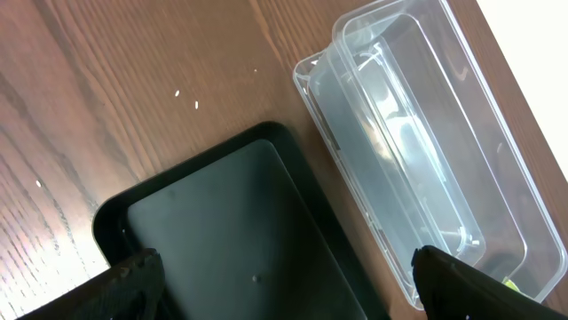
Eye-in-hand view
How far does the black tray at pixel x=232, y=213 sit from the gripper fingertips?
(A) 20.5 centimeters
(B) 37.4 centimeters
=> A
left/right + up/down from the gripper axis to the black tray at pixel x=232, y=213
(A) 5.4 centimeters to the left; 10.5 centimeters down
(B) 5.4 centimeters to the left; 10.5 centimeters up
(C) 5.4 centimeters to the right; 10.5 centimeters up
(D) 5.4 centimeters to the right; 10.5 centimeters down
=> A
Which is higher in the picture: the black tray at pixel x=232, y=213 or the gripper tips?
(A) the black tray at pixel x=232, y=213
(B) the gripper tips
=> A
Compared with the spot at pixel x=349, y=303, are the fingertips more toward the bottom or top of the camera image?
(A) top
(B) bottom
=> A
